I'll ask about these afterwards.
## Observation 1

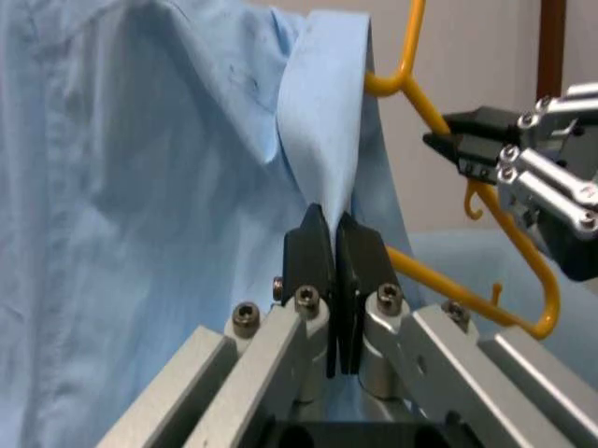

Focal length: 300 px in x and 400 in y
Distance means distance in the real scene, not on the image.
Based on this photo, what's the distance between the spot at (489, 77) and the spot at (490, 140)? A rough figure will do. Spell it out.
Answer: seventy-six centimetres
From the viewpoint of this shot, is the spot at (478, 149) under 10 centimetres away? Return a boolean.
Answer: false
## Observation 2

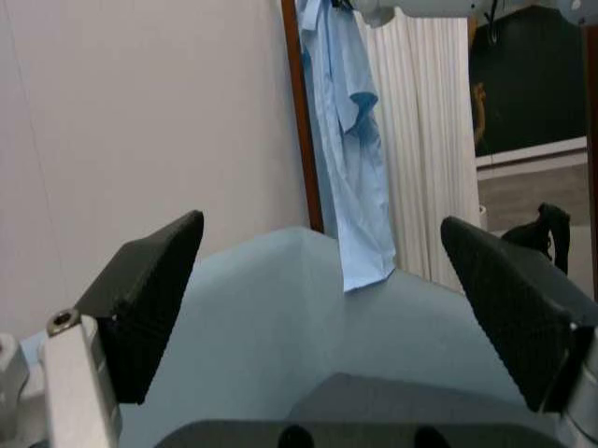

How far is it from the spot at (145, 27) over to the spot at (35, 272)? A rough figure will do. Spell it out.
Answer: forty-nine centimetres
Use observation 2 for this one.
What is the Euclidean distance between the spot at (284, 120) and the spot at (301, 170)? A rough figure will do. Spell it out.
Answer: sixteen centimetres
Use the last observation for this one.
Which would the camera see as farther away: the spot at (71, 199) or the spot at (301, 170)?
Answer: the spot at (301, 170)
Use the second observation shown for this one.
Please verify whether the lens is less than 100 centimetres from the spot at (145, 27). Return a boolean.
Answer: true
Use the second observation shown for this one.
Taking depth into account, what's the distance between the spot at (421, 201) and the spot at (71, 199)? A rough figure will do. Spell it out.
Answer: one hundred ten centimetres
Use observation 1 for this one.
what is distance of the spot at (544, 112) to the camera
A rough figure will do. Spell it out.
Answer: nineteen centimetres
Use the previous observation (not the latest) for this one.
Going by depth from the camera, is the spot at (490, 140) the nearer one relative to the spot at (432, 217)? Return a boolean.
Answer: true
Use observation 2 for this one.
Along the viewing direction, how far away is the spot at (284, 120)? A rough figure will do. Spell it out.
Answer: one hundred fourteen centimetres
